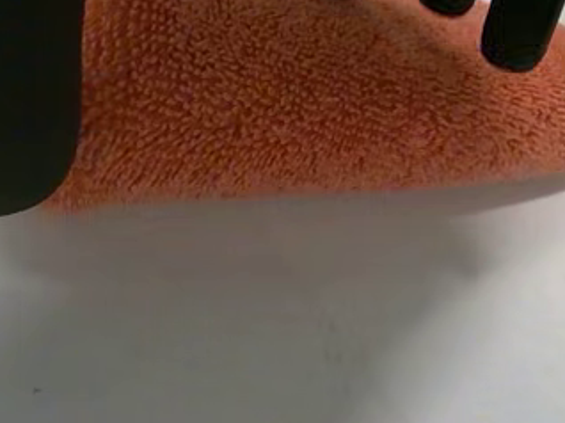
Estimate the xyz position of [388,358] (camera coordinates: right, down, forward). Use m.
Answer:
(0.022, 0.030, 0.146)

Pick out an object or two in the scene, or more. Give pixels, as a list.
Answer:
- orange towel (258, 71)

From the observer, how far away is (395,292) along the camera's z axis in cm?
16.0

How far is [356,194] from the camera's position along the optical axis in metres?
0.179

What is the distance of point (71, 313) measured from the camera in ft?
0.402

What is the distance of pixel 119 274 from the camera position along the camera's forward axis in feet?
0.432

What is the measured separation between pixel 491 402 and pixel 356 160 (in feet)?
0.194

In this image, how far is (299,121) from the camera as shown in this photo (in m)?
0.135

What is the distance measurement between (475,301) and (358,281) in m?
0.034

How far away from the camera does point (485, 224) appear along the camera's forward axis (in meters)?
0.198

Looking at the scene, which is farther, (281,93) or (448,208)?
(448,208)

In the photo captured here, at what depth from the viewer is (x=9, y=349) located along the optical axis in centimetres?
11.4

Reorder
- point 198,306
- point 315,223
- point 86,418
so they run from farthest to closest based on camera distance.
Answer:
point 315,223
point 198,306
point 86,418

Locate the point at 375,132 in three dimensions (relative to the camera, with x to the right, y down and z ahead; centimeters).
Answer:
(2.0, -1.7, 14.8)

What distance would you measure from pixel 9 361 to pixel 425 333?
0.085m

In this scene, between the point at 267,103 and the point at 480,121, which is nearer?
the point at 267,103

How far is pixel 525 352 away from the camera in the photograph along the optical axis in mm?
166
